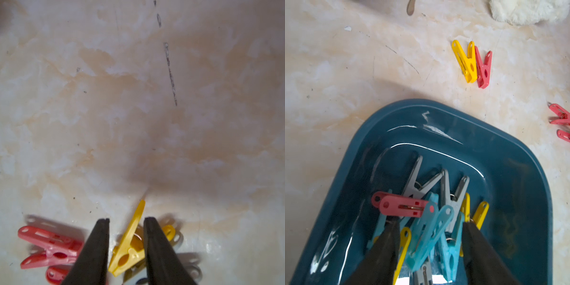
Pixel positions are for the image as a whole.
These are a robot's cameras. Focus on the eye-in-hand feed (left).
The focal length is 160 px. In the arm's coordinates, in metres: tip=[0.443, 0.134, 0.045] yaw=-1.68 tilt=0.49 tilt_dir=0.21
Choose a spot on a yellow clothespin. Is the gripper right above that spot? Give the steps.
Yellow clothespin: pixel (129, 246)
Going straight down, the gripper lands at: (136, 214)
Offset right in the image ≈ -0.005 m
Offset up in the image ≈ -0.022 m
Image right, in the arm's axes = (cos(yaw), sin(yaw)) = (cos(-1.68), sin(-1.68)) = (-0.109, -0.994)
Image up, in the arm's axes = (-sin(yaw), cos(yaw)) = (0.994, -0.109)
Move = offset right * image right + offset up * image up = -0.005 * (-0.109, -0.994) + (-0.022) * (0.994, -0.109) = (-0.021, 0.007) m
Goal = tip + move = (0.443, 0.134) + (-0.021, 0.007) = (0.422, 0.141) m
Length of the move = sqrt((-0.021)^2 + 0.007^2) = 0.022 m
Lined up (within 0.02 m)? 0.022 >= 0.02, so no
